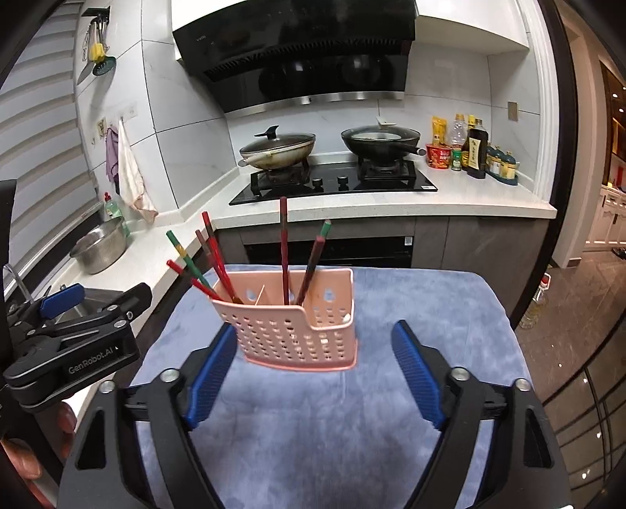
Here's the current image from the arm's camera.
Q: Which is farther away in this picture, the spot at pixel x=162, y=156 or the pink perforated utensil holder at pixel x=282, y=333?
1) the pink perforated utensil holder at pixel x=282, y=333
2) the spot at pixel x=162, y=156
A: 2
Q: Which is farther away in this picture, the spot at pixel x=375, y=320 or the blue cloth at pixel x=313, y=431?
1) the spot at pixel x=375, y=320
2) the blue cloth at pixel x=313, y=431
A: 1
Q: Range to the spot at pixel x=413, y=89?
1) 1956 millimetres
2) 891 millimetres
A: 2
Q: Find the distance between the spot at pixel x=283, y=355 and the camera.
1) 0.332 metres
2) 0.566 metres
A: 1
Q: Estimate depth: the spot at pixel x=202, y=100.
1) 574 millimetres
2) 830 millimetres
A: 2
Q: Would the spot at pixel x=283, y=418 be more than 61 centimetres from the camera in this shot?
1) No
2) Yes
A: 1
